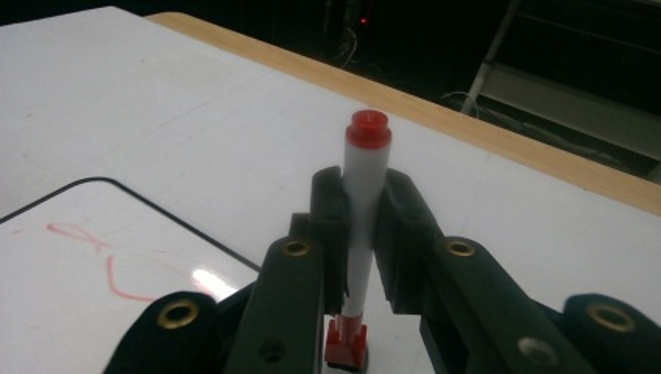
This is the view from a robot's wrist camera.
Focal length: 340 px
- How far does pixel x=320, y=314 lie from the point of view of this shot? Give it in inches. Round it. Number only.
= 2
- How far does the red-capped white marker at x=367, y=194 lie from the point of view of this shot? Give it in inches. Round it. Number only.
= 3
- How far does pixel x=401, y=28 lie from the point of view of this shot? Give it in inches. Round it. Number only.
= 62
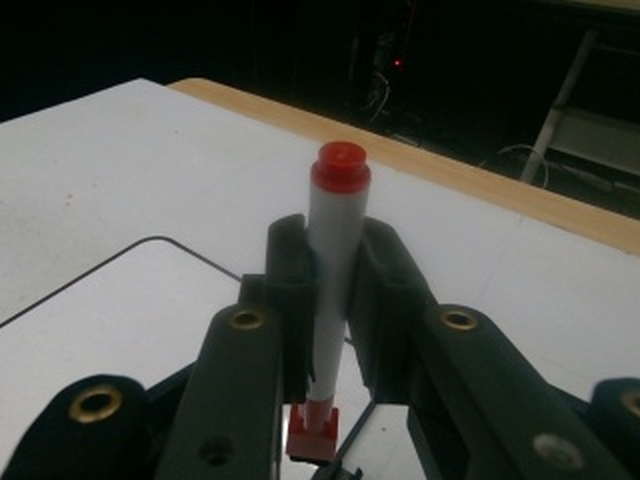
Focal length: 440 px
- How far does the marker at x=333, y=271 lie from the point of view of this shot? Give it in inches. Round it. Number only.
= 4
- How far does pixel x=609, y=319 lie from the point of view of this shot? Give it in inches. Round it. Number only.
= 12
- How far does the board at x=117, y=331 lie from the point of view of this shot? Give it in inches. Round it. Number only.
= 10
